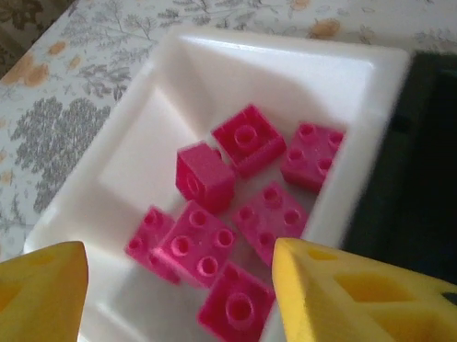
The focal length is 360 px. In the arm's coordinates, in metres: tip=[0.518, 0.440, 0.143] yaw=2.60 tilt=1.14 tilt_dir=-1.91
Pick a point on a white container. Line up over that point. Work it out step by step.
White container: pixel (182, 75)
Spot straight below the gripper: (260, 314)
Error right in the picture ≈ -0.017 m
Error up in the picture ≈ 0.119 m
Picture right, in the arm's axes = (cos(yaw), sin(yaw)) = (cos(2.60), sin(2.60)) = (-0.857, 0.516)
Picture up, in the arm's axes = (-sin(yaw), cos(yaw)) = (-0.516, -0.857)
Move = error right × picture right + error up × picture up = -0.017 × (-0.857, 0.516) + 0.119 × (-0.516, -0.857) = (-0.047, -0.111) m
New position = tip + move = (0.518, 0.440) + (-0.047, -0.111) = (0.471, 0.329) m
Length of the move = √((-0.047)² + (-0.111)²) = 0.121 m
Lined up before moving (within 0.02 m)? 0.121 ≥ 0.02, so no
